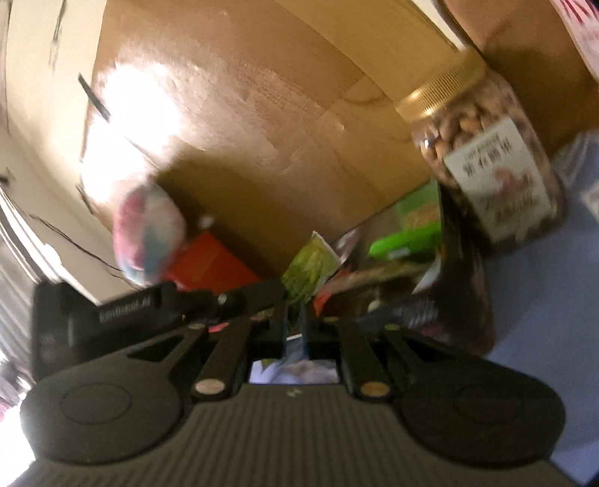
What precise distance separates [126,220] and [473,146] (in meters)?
0.428

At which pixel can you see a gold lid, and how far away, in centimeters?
[444,87], 14.9 centimeters

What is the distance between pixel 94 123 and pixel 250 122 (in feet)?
1.137

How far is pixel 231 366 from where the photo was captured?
0.213ft

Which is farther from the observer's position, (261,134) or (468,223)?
(261,134)

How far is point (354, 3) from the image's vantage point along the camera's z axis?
186 millimetres

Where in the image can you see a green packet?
[310, 266]

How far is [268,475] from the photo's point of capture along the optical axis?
33 mm

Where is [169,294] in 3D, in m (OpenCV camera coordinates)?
(-0.062, 0.027, 0.131)

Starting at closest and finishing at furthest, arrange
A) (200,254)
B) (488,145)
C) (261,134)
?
(488,145)
(261,134)
(200,254)

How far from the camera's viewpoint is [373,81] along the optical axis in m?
0.237

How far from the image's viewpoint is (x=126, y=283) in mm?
736

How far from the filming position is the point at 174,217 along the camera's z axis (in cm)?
40.2

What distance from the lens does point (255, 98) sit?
28.8 cm

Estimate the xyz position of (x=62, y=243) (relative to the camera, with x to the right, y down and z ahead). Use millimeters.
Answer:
(-702, 8, 648)

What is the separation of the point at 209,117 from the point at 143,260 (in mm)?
218

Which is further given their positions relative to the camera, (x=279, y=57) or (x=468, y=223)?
(x=279, y=57)

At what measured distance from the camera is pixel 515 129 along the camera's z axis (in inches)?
5.22

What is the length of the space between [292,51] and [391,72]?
10.1cm
